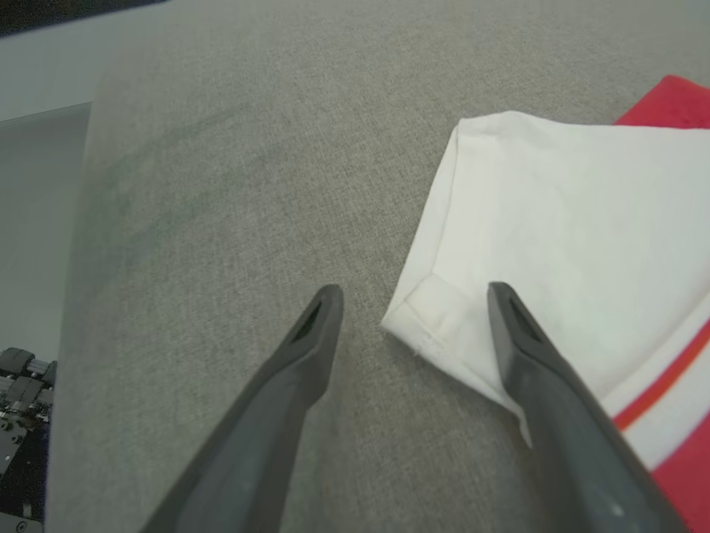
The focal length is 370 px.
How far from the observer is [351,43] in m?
0.234

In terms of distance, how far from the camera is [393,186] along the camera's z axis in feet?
0.510

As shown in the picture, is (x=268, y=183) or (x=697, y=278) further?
(x=268, y=183)

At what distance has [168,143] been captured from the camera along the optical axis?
20.4 cm

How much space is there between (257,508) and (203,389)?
0.239ft

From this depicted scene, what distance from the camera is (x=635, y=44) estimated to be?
212 millimetres

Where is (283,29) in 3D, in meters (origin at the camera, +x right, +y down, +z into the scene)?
(-0.049, -0.165, 0.258)

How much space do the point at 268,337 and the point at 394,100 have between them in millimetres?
137

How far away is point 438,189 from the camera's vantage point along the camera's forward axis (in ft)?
0.479

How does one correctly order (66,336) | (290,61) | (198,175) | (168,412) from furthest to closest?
(290,61) → (198,175) → (66,336) → (168,412)

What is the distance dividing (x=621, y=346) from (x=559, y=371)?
44mm

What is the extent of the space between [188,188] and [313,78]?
96 millimetres

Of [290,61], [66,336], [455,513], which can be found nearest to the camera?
[455,513]

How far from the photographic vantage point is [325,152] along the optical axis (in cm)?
17.5

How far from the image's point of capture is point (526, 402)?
74mm

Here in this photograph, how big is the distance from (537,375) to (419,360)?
0.045 metres

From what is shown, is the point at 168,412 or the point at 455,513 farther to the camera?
the point at 168,412

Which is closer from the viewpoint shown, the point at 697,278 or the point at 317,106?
the point at 697,278

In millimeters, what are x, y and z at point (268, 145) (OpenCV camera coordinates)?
(-42, -59, 185)

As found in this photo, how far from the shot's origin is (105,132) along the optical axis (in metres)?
0.228

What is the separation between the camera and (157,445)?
0.121m

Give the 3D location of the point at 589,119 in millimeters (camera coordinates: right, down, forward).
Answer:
(115, -73, 165)

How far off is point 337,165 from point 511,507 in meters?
0.143
